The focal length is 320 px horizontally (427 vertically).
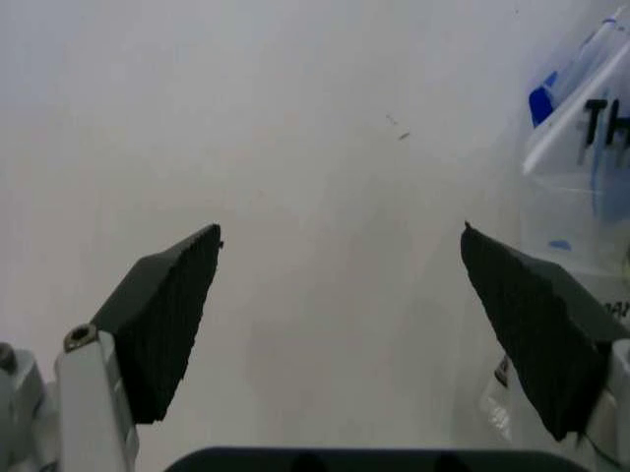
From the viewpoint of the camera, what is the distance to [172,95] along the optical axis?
0.335m

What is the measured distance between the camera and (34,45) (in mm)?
317

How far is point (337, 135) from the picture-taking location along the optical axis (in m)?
0.352

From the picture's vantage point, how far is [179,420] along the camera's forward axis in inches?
16.31

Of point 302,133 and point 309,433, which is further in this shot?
point 309,433

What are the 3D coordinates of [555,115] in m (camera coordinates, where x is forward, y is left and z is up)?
(0.322, -0.244, 0.092)

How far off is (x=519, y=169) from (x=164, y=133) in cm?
39.6

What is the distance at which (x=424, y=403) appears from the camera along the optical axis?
1.380 feet

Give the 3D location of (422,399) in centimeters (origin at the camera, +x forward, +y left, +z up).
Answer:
(42.0, -14.3, -16.1)

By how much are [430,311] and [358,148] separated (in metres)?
0.177

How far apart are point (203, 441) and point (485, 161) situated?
1.442 ft

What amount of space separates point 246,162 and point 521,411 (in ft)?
1.205

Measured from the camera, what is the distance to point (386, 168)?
362mm

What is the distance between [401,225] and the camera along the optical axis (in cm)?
37.6

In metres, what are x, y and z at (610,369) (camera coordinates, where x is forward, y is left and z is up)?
(0.070, -0.065, -0.022)

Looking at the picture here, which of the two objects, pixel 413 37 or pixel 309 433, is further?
pixel 309 433

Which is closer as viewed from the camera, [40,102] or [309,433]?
[40,102]

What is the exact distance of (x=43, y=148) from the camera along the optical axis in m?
0.338

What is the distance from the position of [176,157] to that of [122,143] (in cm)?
5.8

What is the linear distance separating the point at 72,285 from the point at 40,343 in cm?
7.5

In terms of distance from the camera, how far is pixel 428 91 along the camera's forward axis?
0.348m
